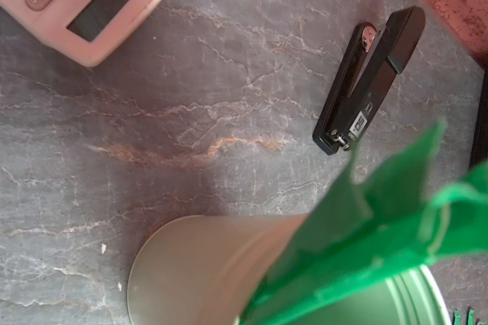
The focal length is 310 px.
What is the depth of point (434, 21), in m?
0.430
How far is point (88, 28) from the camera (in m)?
0.176
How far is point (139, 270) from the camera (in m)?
0.214
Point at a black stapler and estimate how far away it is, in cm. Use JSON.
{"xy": [375, 57], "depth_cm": 30.3}
